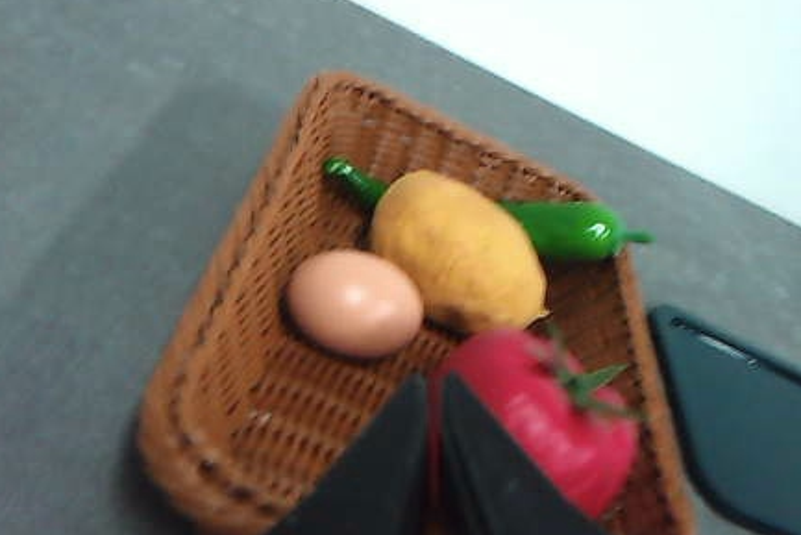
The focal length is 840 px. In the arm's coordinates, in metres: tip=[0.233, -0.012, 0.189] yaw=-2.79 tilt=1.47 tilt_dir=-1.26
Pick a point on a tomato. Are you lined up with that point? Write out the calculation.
Tomato: at (559, 435)
Spot straight below the gripper: below the image
Gap right in the image ≈ 0.089 m
Gap up in the image ≈ 0.122 m
Image right, in the arm's axes = (cos(yaw), sin(yaw)) = (cos(-2.79), sin(-2.79)) = (-0.939, -0.344)
Image up, in the arm's axes = (-sin(yaw), cos(yaw)) = (0.344, -0.939)
Move = gap right × image right + gap up × image up = 0.089 × (-0.939, -0.344) + 0.122 × (0.344, -0.939) = (-0.042, -0.145) m
New position = tip + move = (0.233, -0.012) + (-0.042, -0.145) = (0.191, -0.157) m
Length of the move = √((-0.042)² + (-0.145)²) = 0.151 m
Lined up (within 0.02 m)? 0.151 ≥ 0.02, so no
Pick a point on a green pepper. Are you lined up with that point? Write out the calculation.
Green pepper: at (568, 230)
Spot straight below the gripper: below the image
Gap right in the image ≈ 0.120 m
Gap up in the image ≈ 0.288 m
Image right, in the arm's axes = (cos(yaw), sin(yaw)) = (cos(-2.79), sin(-2.79)) = (-0.939, -0.344)
Image up, in the arm's axes = (-sin(yaw), cos(yaw)) = (0.344, -0.939)
Move = gap right × image right + gap up × image up = 0.120 × (-0.939, -0.344) + 0.288 × (0.344, -0.939) = (-0.014, -0.312) m
New position = tip + move = (0.233, -0.012) + (-0.014, -0.312) = (0.219, -0.324) m
Length of the move = √((-0.014)² + (-0.312)²) = 0.312 m
Lined up (within 0.02 m)? 0.312 ≥ 0.02, so no
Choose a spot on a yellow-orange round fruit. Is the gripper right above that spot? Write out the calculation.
Yellow-orange round fruit: at (455, 248)
Spot straight below the gripper: below the image
Gap right in the image ≈ 0.056 m
Gap up in the image ≈ 0.232 m
Image right, in the arm's axes = (cos(yaw), sin(yaw)) = (cos(-2.79), sin(-2.79)) = (-0.939, -0.344)
Image up, in the arm's axes = (-sin(yaw), cos(yaw)) = (0.344, -0.939)
Move = gap right × image right + gap up × image up = 0.056 × (-0.939, -0.344) + 0.232 × (0.344, -0.939) = (0.027, -0.237) m
New position = tip + move = (0.233, -0.012) + (0.027, -0.237) = (0.260, -0.249) m
Length of the move = √(0.027² + (-0.237)²) = 0.239 m
Lined up (within 0.02 m)? 0.239 ≥ 0.02, so no
